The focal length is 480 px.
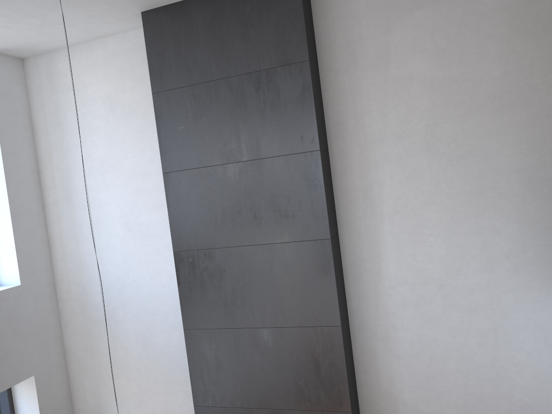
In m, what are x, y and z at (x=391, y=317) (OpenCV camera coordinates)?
(1.00, 0.96, 4.15)

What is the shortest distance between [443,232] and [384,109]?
1.14m

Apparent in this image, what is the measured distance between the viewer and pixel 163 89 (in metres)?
4.34

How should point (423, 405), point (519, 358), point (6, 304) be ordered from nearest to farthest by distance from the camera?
1. point (519, 358)
2. point (423, 405)
3. point (6, 304)

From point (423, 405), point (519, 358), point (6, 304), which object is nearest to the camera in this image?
point (519, 358)

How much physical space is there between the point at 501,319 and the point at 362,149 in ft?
5.86

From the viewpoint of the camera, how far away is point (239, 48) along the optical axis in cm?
407

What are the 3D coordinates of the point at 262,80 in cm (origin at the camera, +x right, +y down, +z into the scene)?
(-12, -106, 402)

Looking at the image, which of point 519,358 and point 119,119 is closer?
point 519,358

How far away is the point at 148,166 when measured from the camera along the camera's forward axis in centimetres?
482

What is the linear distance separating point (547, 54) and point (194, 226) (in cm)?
318

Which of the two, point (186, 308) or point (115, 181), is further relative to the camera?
point (115, 181)

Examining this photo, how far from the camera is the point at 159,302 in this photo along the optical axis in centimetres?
491

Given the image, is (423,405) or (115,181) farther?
(115,181)

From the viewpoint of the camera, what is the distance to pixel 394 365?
417 centimetres

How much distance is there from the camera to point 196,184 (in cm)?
430

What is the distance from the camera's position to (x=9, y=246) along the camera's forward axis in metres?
4.91

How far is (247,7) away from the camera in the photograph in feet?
13.2

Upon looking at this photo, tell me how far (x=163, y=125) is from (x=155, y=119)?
10 cm

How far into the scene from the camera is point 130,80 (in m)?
4.81

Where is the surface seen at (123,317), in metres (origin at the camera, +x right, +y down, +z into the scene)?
(-1.62, 1.17, 5.07)

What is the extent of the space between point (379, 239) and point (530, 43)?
1910 mm

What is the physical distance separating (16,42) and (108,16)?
109 cm
